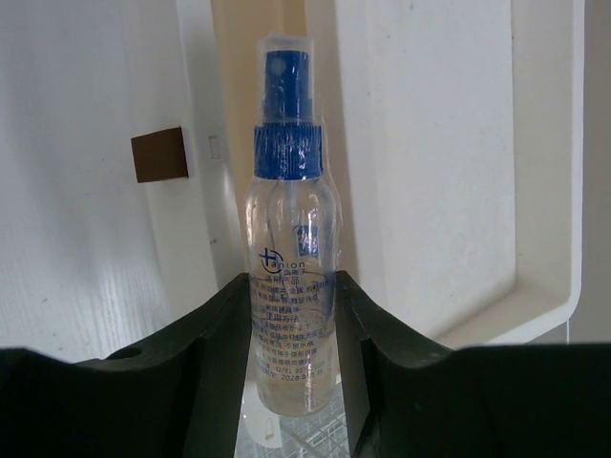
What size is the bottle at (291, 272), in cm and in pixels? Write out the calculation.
Actual size ≈ 12.7 cm
Edges: (291, 36), (291, 415)
Apparent size = 415 − 36 = 379 px
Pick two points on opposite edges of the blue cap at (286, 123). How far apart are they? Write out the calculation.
Actual size ≈ 4.1 cm
Edges: (285, 37), (288, 179)
Apparent size = √((288 − 285)² + (179 − 37)²) = 142 px
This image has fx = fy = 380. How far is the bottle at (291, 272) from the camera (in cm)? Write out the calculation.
Distance = focal length × actual size ÷ apparent size = 380 × 12.7 ÷ 379 = 12.7 cm
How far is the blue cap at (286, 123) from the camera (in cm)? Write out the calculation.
Distance = focal length × actual size ÷ apparent size = 380 × 4.1 ÷ 142 = 11.0 cm
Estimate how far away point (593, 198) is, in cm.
37.3
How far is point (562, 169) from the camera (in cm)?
25.4
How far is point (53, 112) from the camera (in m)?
0.300
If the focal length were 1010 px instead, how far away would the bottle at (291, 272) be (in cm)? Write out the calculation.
Distance = focal length × actual size ÷ apparent size = 1010 × 12.7 ÷ 379 = 33.8 cm
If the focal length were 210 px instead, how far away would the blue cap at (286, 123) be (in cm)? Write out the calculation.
Distance = focal length × actual size ÷ apparent size = 210 × 4.1 ÷ 142 = 6.1 cm
